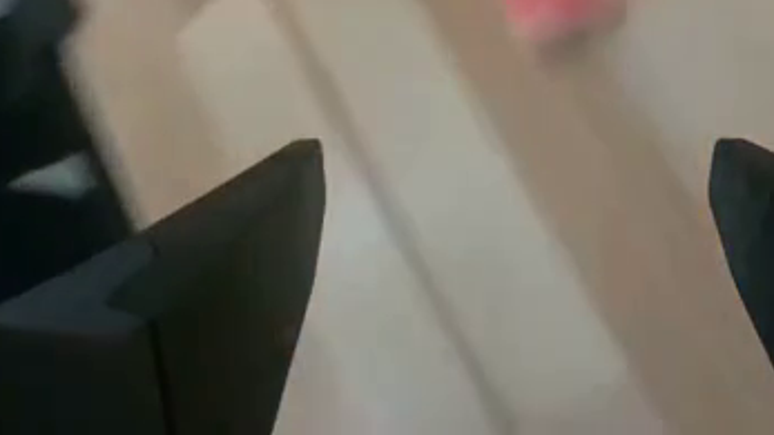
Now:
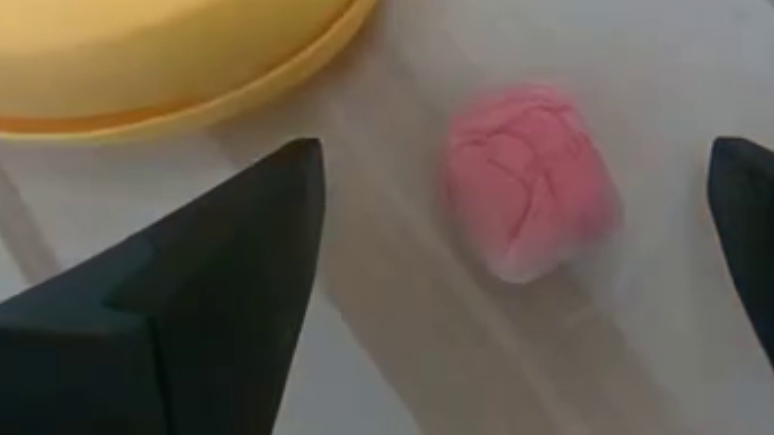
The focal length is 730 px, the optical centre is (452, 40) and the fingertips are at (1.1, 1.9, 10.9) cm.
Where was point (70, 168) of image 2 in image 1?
out of view
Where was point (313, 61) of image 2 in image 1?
out of view
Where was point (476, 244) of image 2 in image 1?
[512, 11]
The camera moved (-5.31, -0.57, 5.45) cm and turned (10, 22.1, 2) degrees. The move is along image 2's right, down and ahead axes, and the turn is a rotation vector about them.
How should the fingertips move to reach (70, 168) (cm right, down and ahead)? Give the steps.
Match in image 1: out of view, so can't triangulate
Depth ≈ 13.5 cm
Right of the camera = (x - centre x) · depth / focal length = (70 - 452) · 13.5 / 730 = -7.1 cm
Down from the camera = (y - centre y) · depth / focal length = (168 - 40) · 13.5 / 730 = 2.4 cm
From the fingertips = (right, down, depth) - fingertips = (-7.1, 2.4, 13.5) - (1.1, 1.9, 10.9) = (-8.2, 0.5, 2.6) cm
If I closed now, would that point be between the fingertips? no
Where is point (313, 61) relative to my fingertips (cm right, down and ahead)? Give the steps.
Match in image 1: out of view, so can't triangulate
Depth ≈ 11.4 cm
Right of the camera = (x - centre x) · depth / focal length = (313 - 452) · 11.4 / 730 = -2.2 cm
Down from the camera = (y - centre y) · depth / focal length = (61 - 40) · 11.4 / 730 = 0.3 cm
From the fingertips = (right, down, depth) - fingertips = (-2.2, 0.3, 11.4) - (1.1, 1.9, 10.9) = (-3.3, -1.6, 0.5) cm
If I closed now, would that point be between the fingertips? maybe
